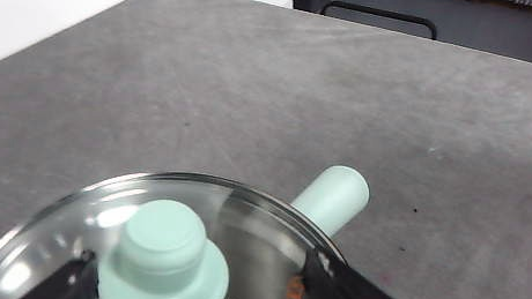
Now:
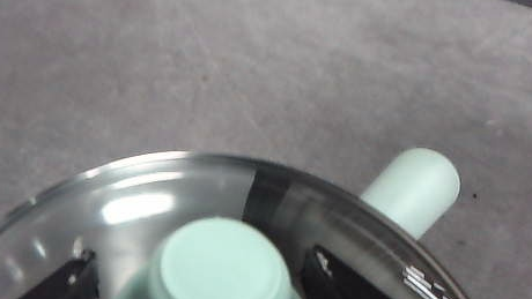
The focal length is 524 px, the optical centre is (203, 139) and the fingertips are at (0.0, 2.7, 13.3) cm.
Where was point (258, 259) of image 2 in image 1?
[183, 217]
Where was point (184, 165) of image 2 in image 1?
[157, 184]
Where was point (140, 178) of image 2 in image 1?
[124, 192]
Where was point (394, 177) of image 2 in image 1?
[316, 188]
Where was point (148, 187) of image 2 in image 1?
[130, 199]
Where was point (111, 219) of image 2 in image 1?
[104, 224]
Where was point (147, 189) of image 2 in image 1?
[130, 202]
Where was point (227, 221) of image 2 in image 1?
[169, 200]
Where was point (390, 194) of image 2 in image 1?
[311, 200]
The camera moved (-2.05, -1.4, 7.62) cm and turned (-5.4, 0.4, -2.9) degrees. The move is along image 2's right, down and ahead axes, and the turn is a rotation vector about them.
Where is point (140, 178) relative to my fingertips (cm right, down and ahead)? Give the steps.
In image 1: (124, 192)
Lens distortion: small
Without the rotation = (124, 192) rotated by (5.4, -0.4, 2.9) degrees = (119, 138)
Shift in y = 138 - 178 = -40 px
Pixels from centre = 138 - 139 = -1 px
Depth = (focal length · move down - pixels from centre · move ahead) / shift = (524 · (-1.4) - (-1) · 7.62) / (-40) = (-733.6 - (-7.62)) / (-40) = -725.98 / (-40) = 18.1 cm
Right of the camera = (x - centre x) · depth / focal length = (140 - 203) · 18.1 / 524 = -2.2 cm
Down from the camera = (y - centre y) · depth / focal length = (178 - 139) · 18.1 / 524 = 1.3 cm
Offset = (right, down, depth) - fingertips = (-2.2, 1.3, 18.1) - (0.0, 2.7, 13.3) = (-2.2, -1.4, 4.8) cm
Between the fingers? no
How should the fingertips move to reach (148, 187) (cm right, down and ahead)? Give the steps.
In image 1: (130, 199)
Lens distortion: small
Without the rotation = (130, 199) rotated by (5.4, -0.4, 2.9) degrees = (125, 146)
Shift in y = 146 - 187 = -41 px
Pixels from centre = 146 - 139 = 7 px
Depth = (focal length · move down - pixels from centre · move ahead) / shift = (524 · (-1.4) - 7 · 7.62) / (-41) = (-733.6 - 53.34) / (-41) = -786.94 / (-41) = 19.2 cm
Right of the camera = (x - centre x) · depth / focal length = (148 - 203) · 19.2 / 524 = -2.0 cm
Down from the camera = (y - centre y) · depth / focal length = (187 - 139) · 19.2 / 524 = 1.8 cm
Offset = (right, down, depth) - fingertips = (-2.0, 1.8, 19.2) - (0.0, 2.7, 13.3) = (-2.0, -0.9, 5.9) cm
Between the fingers? no
